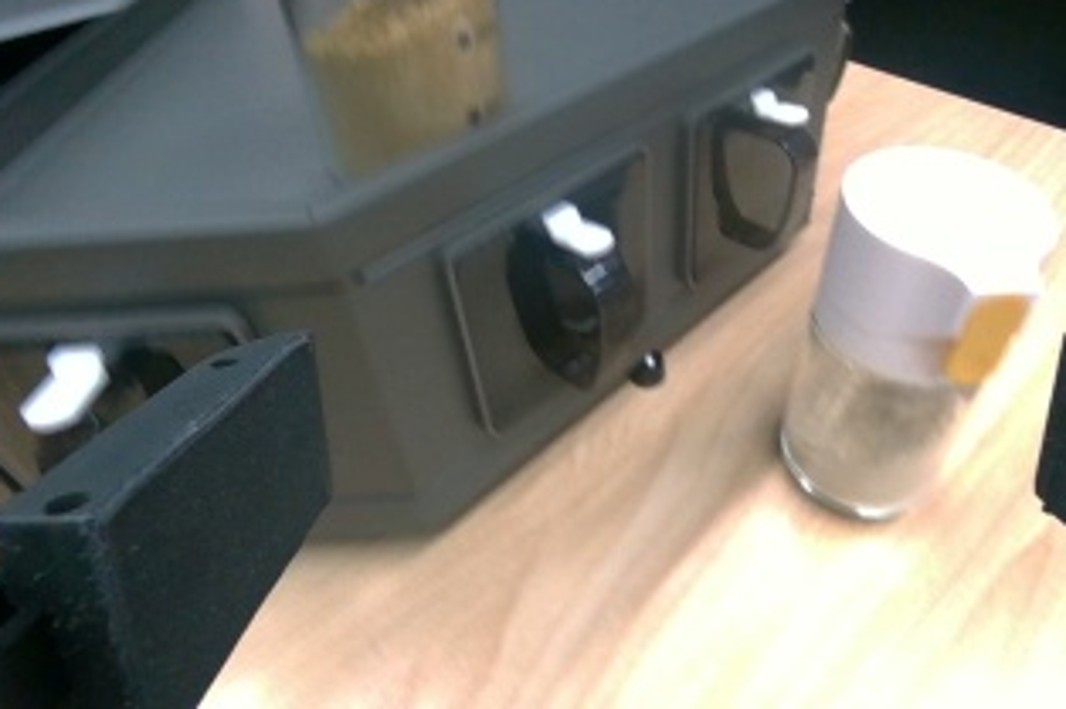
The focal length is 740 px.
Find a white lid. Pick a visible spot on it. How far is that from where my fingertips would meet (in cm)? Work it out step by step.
Where the fingertips would meet: at (684, 344), depth ≈ 11.2 cm
White lid: at (891, 266), depth ≈ 18.9 cm
Ahead = object depth − fingertip depth = 18.9 − 11.2 = 7.7 cm
Right of the fingertips ≈ 6.0 cm
Down from the fingertips ≈ -1.6 cm
Straight-line distance = √(ahead² + right² + down²) = √(7.7² + 6.0² + (-1.6)²) = 9.9 cm
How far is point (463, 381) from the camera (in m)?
0.214
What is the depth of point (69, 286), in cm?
16.1
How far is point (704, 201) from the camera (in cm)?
26.9
